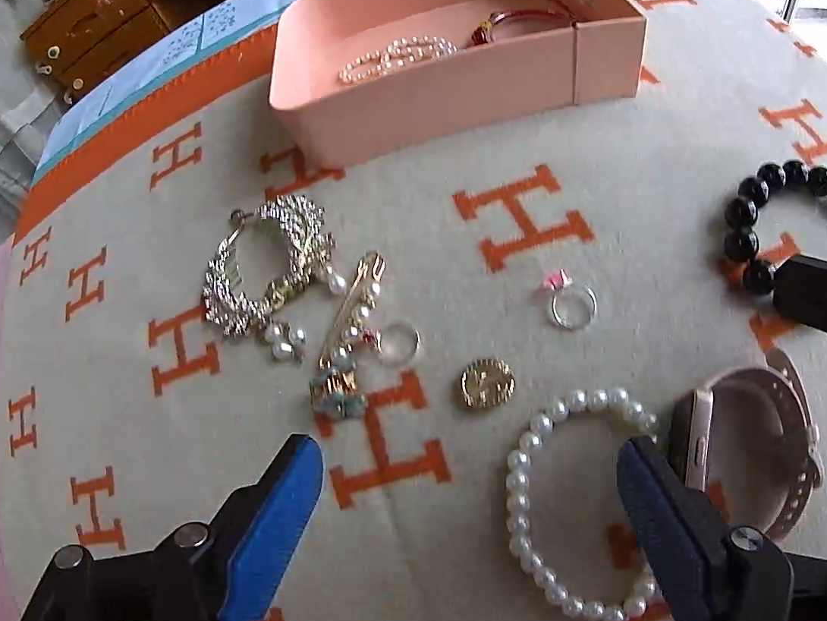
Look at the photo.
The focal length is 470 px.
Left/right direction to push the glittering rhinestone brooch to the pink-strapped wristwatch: right.
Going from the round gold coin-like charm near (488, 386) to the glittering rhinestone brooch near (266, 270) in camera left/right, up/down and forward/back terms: 0.101m left, 0.047m up and 0.039m forward.
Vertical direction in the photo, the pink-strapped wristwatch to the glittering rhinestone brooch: up.
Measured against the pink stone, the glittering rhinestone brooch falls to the left in the image.
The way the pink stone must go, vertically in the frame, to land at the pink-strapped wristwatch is down.
